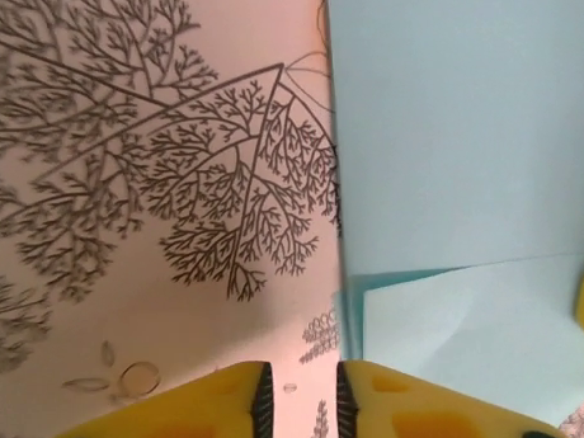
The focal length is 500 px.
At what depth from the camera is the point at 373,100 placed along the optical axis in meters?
0.11

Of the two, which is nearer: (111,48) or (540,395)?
(111,48)

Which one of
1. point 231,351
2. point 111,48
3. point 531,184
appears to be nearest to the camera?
point 111,48

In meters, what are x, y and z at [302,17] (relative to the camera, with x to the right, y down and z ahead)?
(0.002, -0.040, 0.096)

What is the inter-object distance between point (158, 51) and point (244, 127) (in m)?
0.02

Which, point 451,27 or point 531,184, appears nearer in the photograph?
point 451,27

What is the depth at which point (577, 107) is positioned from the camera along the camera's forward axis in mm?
132

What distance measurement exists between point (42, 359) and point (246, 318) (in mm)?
39

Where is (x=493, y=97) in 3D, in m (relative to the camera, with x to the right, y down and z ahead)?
(0.049, -0.030, 0.120)

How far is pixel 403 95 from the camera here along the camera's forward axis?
0.357ft

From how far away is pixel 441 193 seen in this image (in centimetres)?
11.9

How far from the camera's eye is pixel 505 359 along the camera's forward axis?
0.462 ft

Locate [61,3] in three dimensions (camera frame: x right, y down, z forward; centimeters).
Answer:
(-3.8, -3.5, 7.9)

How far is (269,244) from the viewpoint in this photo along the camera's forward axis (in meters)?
0.10

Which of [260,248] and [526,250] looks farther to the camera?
[526,250]

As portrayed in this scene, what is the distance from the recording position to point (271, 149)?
0.325 ft

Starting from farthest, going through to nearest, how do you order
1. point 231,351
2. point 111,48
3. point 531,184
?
point 531,184
point 231,351
point 111,48

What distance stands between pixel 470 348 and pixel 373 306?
36 millimetres

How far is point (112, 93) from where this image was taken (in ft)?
0.28

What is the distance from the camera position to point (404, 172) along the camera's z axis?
113 millimetres

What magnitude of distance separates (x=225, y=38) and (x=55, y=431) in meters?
0.08

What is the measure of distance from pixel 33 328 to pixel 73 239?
17 mm

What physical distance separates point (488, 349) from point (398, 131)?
69 millimetres
